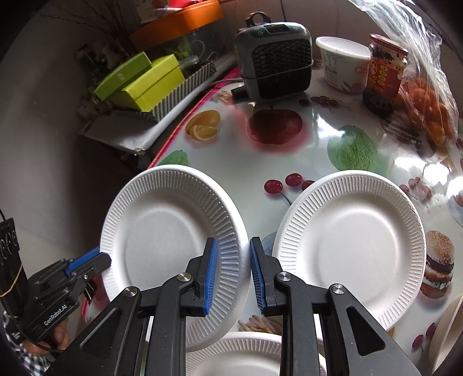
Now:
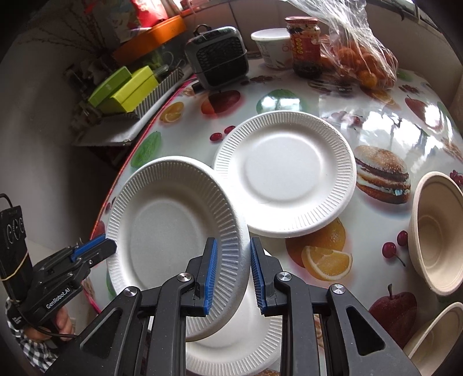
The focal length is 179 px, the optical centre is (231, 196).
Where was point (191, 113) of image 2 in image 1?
[232, 132]
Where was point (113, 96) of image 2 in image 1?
[125, 89]
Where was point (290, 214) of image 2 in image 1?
hidden
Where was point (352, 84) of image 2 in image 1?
[420, 134]
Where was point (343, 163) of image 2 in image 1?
[416, 262]
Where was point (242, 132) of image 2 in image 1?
[318, 196]
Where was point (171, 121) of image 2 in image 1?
[202, 140]
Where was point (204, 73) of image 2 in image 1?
[257, 81]
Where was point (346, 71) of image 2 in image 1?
[420, 119]
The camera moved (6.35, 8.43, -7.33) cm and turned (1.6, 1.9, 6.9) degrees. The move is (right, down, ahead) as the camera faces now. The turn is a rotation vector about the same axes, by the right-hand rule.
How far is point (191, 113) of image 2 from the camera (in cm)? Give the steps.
Same point in image 1: (232, 132)
Lens distortion: too large to triangulate
Estimated depth ≈ 32.8 cm
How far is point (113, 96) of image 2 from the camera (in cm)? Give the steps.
Same point in image 1: (125, 89)
Lens distortion: too large to triangulate
Estimated depth ≈ 35.6 cm
